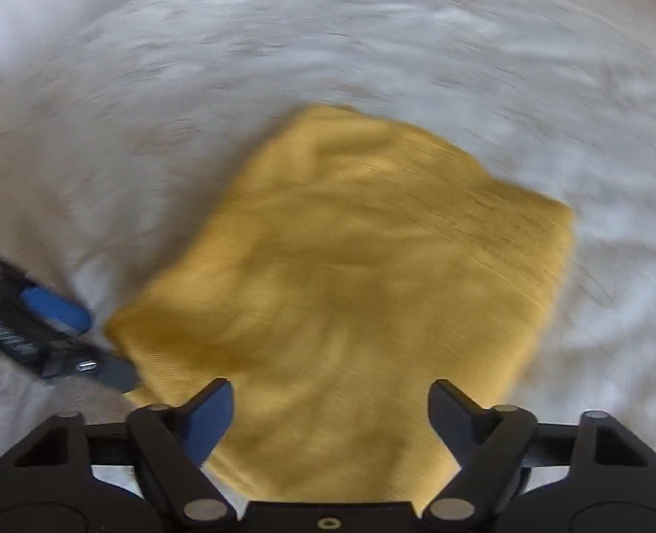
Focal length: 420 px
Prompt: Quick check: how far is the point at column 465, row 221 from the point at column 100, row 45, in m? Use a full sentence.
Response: Measured in 3D, the distance from the point at column 465, row 221 to the point at column 100, row 45 is 0.534 m.

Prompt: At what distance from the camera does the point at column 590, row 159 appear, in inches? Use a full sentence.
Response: Measured from the camera, the point at column 590, row 159 is 10.9 in away.

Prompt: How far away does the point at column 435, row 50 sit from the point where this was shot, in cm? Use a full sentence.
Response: The camera is separated from the point at column 435, row 50 by 38.0 cm.

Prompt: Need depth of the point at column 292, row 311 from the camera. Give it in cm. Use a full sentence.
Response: The point at column 292, row 311 sits 23.1 cm from the camera.

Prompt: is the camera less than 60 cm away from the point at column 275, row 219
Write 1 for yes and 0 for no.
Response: 1

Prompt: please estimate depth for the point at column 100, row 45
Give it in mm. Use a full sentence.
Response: The depth of the point at column 100, row 45 is 461 mm.

